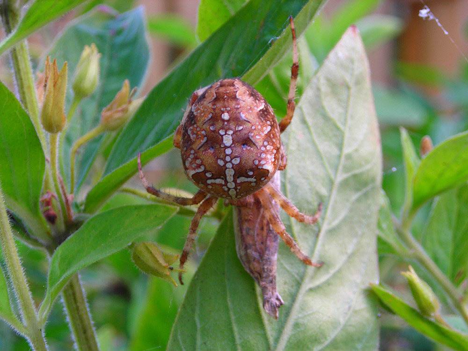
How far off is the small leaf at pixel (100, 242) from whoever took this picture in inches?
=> 2.2 in.
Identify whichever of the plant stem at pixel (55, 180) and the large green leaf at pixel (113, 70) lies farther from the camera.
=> The large green leaf.
